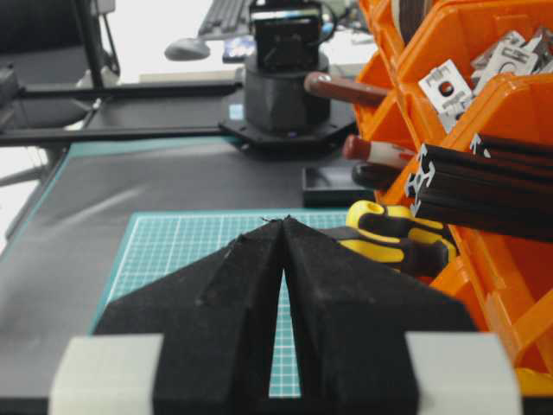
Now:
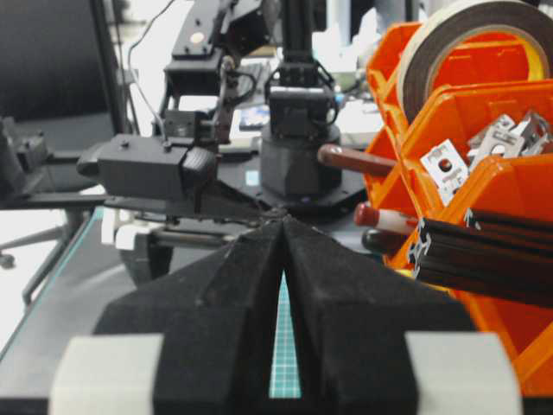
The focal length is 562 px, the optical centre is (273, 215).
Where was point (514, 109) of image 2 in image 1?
[524, 24]
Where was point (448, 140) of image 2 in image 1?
[449, 60]
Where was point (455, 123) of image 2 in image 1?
[458, 41]
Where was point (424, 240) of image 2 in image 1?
[427, 170]
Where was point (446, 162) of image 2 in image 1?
[447, 85]
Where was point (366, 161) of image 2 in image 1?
[357, 89]
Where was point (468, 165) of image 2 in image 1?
[472, 88]
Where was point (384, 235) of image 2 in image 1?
[376, 169]
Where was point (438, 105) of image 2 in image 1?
[439, 21]
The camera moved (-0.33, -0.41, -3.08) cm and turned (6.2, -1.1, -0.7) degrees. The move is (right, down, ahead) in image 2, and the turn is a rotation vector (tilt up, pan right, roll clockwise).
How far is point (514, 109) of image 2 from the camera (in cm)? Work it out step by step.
Same point in image 1: (524, 24)
Lens distortion: small
With the camera's turn undone = (524, 24) rotated by (-6.2, 1.1, 0.7) degrees = (531, 91)
Parallax in y = 91 - 109 = -18 px
Pixels from centre = 91 - 215 = -124 px
Depth = (focal length × move down - pixels from centre × move ahead) / parallax = (562 × (-0.41) - (-124) × (-3.08)) / (-18) = (-230.42 - 381.92) / (-18) = -612.34 / (-18) = 34.0 cm
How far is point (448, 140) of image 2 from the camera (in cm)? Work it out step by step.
Same point in image 1: (449, 60)
Lens distortion: small
With the camera's turn undone = (449, 60) rotated by (-6.2, 1.1, 0.7) degrees = (458, 125)
Parallax in y = 125 - 140 = -15 px
Pixels from centre = 125 - 215 = -90 px
Depth = (focal length × move down - pixels from centre × move ahead) / parallax = (562 × (-0.41) - (-90) × (-3.08)) / (-15) = (-230.42 - 277.2) / (-15) = -507.62 / (-15) = 33.8 cm
